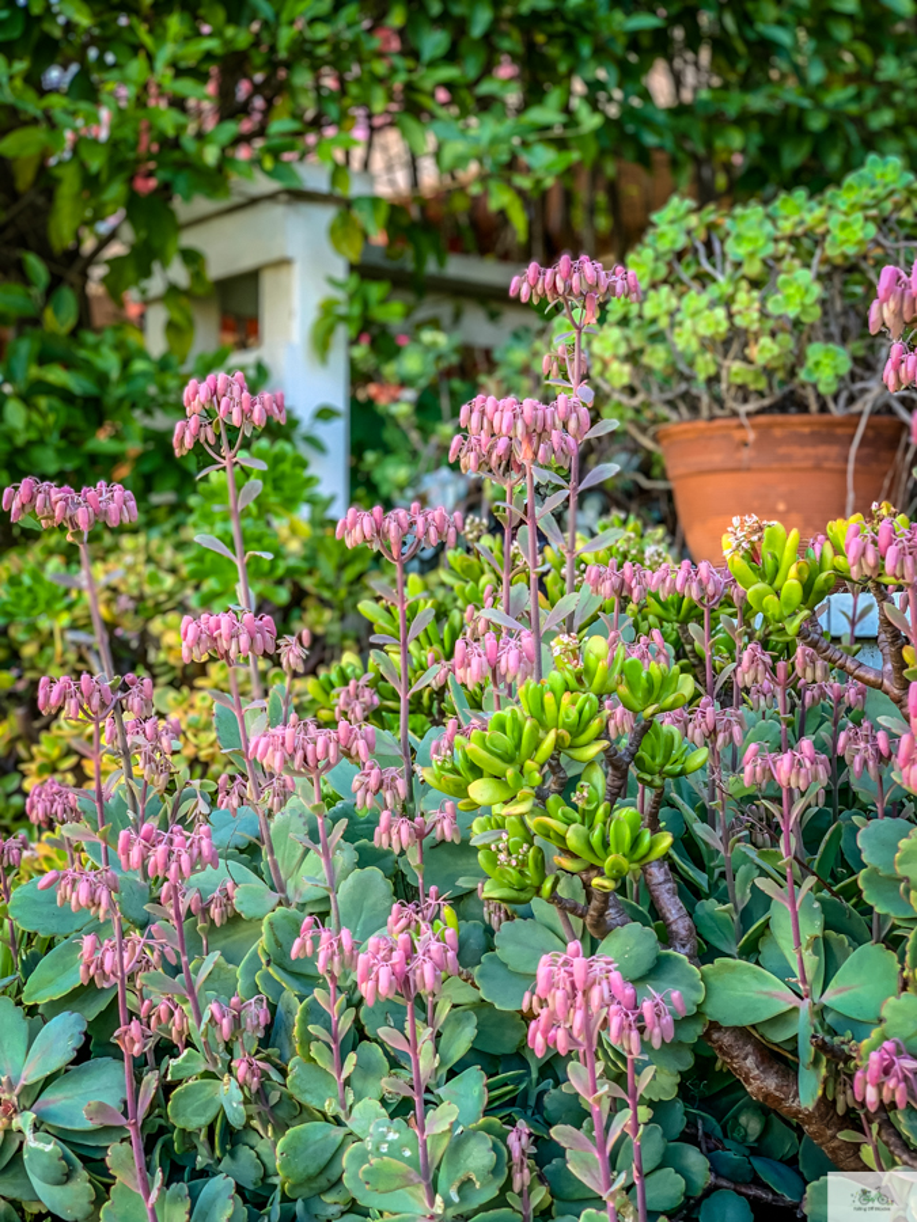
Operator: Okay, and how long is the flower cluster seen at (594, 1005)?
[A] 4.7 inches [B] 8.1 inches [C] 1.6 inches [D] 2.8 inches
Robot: [D] 2.8 inches
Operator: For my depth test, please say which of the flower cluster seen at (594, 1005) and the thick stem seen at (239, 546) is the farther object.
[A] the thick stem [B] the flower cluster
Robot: [A] the thick stem
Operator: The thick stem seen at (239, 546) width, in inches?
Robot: 0.2 inches
